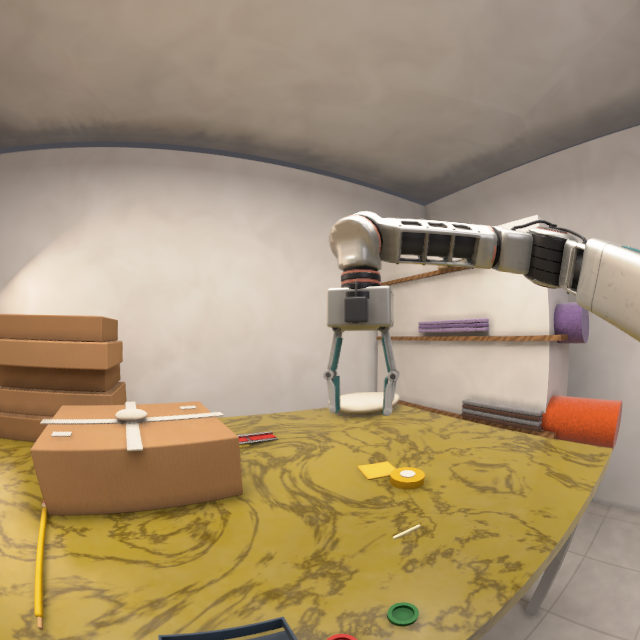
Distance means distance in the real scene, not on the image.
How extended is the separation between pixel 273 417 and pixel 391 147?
6.990 feet

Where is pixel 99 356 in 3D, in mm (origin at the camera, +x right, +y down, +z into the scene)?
(-723, 120, 796)

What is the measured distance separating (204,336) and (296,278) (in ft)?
2.427

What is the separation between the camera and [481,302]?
4.758 feet

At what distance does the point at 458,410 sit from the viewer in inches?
61.22

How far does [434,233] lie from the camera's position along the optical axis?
42.0cm

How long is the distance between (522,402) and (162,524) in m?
1.502

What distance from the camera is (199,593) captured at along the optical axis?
29.0cm

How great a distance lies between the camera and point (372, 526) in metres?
0.504

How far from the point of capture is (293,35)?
1.022 meters

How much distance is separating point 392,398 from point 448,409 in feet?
4.643

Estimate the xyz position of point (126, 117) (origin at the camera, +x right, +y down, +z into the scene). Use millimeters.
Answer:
(-1343, -1405, 1441)

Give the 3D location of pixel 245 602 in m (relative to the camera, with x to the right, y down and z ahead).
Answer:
(-0.108, 0.409, 0.288)

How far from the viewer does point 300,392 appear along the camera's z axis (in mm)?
2041

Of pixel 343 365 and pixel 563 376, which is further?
pixel 343 365

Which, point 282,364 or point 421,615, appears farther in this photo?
point 282,364

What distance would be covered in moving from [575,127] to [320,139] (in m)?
2.009

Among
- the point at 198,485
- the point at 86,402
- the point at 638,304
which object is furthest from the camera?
the point at 86,402

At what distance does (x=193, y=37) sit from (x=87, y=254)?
1.385 m

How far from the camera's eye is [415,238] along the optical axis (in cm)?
43.9

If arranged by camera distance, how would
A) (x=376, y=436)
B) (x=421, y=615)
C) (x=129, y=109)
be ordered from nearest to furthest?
1. (x=421, y=615)
2. (x=376, y=436)
3. (x=129, y=109)

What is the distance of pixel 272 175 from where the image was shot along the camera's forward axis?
2.009 metres

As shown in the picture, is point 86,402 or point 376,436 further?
point 376,436
